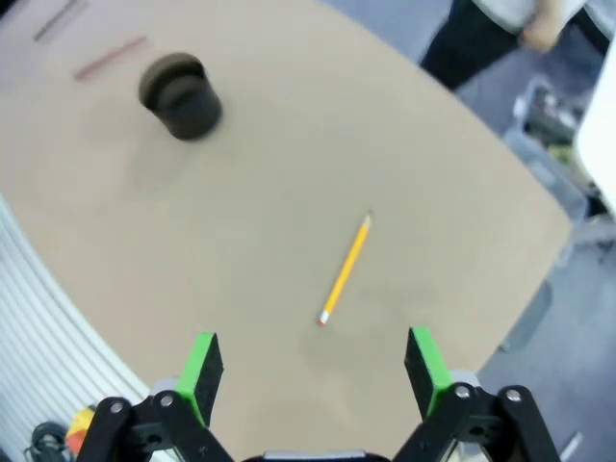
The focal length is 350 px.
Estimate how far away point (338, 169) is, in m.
0.445
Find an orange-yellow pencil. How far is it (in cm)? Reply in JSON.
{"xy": [345, 270], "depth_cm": 43.2}
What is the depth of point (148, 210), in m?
0.437
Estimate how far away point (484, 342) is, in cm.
43.2
